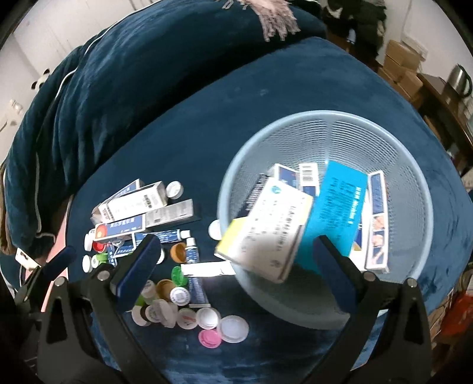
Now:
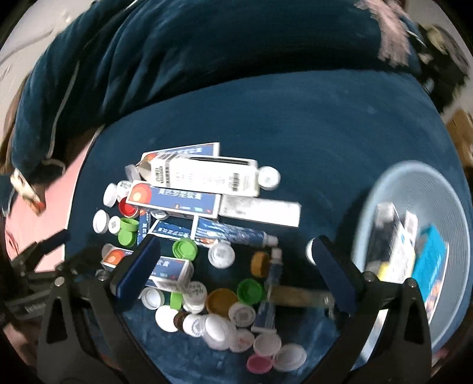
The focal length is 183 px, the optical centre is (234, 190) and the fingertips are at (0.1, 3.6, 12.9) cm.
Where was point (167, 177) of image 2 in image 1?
[111, 214]
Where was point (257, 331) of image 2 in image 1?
[195, 307]
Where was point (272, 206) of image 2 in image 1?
[174, 208]
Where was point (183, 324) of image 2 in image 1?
[146, 314]
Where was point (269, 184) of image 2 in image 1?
[175, 194]
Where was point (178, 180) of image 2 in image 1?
[117, 214]
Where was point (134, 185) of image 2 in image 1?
[97, 227]
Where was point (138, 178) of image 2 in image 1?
[98, 222]
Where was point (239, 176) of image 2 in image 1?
[148, 196]
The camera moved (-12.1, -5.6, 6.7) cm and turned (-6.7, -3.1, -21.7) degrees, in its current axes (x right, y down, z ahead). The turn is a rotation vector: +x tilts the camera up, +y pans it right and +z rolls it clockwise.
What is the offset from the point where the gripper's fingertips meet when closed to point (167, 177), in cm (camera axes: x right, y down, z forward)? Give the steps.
In image 1: (111, 214)
Lens distortion: too large to triangulate
Depth by eye ≈ 22.6 cm
Right of the camera ≈ -8.7 cm
Down from the camera ≈ -1.7 cm
From the fingertips = (right, down, depth) − fingertips = (-8.7, -1.7, 22.6) − (0.1, 3.6, 12.9) = (-8.8, -5.3, 9.7) cm
Between the fingers? no
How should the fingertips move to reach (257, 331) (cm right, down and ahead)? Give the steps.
In image 1: (195, 307)
Lens distortion: too large to triangulate
Depth by eye ≈ 15.9 cm
Right of the camera ≈ 2.6 cm
Down from the camera ≈ 15.9 cm
From the fingertips = (right, down, depth) − fingertips = (2.6, 15.9, 15.9) − (0.1, 3.6, 12.9) = (2.5, 12.3, 3.0) cm
Between the fingers? no
